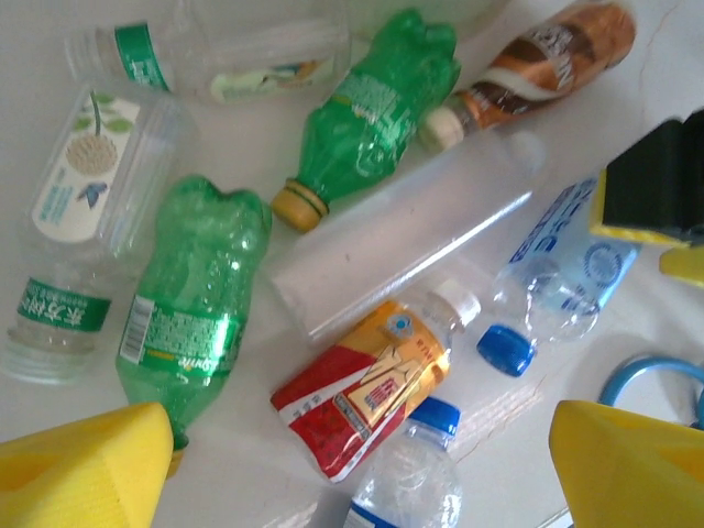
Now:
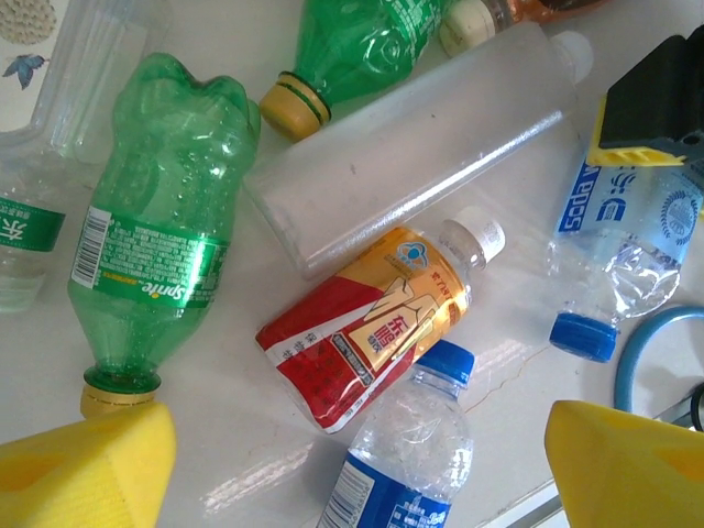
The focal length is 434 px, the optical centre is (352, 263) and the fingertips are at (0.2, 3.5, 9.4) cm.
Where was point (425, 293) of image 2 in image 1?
[411, 357]
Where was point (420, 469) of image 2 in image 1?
[414, 514]
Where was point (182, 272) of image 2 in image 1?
[210, 347]
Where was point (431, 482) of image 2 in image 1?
[425, 525]
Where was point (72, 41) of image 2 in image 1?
[128, 170]
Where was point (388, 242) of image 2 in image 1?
[380, 314]
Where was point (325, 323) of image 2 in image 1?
[327, 386]
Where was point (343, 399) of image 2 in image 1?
[345, 452]
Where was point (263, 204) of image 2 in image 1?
[275, 287]
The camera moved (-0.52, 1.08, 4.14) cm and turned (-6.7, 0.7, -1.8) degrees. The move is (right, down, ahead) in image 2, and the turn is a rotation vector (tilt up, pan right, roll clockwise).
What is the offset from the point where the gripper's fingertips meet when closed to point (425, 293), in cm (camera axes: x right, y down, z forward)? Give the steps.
In image 1: (411, 357)
Lens distortion: small
With the camera's turn undone = (411, 357) rotated by (6.7, -0.7, 1.8) degrees = (402, 307)
Parallax in x = 402 - 425 = -23 px
Pixels from centre = 402 - 352 = 50 px
Depth = (focal length * move right - pixels from centre * move ahead) / parallax = (434 * (-0.52) - 50 * 4.14) / (-23) = (-225.68 - 207) / (-23) = -432.68 / (-23) = 18.8 cm
Right of the camera = (x - centre x) * depth / focal length = (425 - 352) * 18.8 / 434 = 3.2 cm
Down from the camera = (y - centre y) * depth / focal length = (293 - 263) * 18.8 / 434 = 1.3 cm
Offset = (right, down, depth) - fingertips = (3.2, 1.3, 18.8) - (0.2, 3.5, 9.4) = (3.0, -2.2, 9.4) cm
Between the fingers? no
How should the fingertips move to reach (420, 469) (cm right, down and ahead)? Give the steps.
In image 1: (414, 514)
Lens distortion: small
With the camera's turn undone = (414, 514) rotated by (6.7, -0.7, 1.8) degrees = (399, 452)
Parallax in x = 399 - 420 = -21 px
Pixels from centre = 399 - 352 = 47 px
Depth = (focal length * move right - pixels from centre * move ahead) / parallax = (434 * (-0.52) - 47 * 4.14) / (-21) = (-225.68 - 194.58) / (-21) = -420.26 / (-21) = 20.0 cm
Right of the camera = (x - centre x) * depth / focal length = (420 - 352) * 20.0 / 434 = 3.1 cm
Down from the camera = (y - centre y) * depth / focal length = (469 - 263) * 20.0 / 434 = 9.5 cm
Offset = (right, down, depth) - fingertips = (3.1, 9.5, 20.0) - (0.2, 3.5, 9.4) = (2.9, 6.0, 10.6) cm
Between the fingers? no
